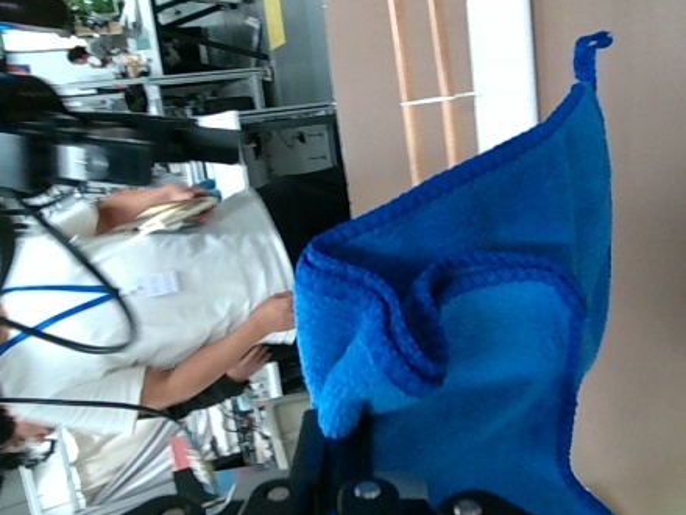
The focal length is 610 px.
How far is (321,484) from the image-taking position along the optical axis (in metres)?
0.134

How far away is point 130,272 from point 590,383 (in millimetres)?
942

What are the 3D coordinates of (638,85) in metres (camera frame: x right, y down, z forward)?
(0.267, -0.156, 0.520)

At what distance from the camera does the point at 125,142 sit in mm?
330

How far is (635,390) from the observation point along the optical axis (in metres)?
0.611

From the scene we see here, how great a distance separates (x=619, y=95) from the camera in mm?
543

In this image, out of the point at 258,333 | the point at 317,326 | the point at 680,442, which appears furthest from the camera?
the point at 258,333

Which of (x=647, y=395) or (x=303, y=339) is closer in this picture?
(x=303, y=339)

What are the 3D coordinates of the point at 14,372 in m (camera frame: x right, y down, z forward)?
(-0.623, 0.216, 1.192)

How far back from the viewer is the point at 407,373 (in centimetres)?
13.8

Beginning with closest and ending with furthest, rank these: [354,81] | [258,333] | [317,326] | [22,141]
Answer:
[317,326], [22,141], [354,81], [258,333]

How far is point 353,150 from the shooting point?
1115 millimetres

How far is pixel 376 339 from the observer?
13.9 cm

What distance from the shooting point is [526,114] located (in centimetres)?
64.5

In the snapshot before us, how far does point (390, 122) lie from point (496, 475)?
2.785 ft

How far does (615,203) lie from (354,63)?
594mm

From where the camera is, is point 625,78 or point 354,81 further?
point 354,81

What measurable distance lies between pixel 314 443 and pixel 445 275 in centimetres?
5.1

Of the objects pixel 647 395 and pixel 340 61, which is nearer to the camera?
pixel 647 395

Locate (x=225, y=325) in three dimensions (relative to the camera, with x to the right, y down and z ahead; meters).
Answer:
(-0.250, 0.143, 1.319)

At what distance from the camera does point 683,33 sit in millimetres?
470

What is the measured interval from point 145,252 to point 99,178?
3.299 ft

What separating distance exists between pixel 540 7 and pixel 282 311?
882mm
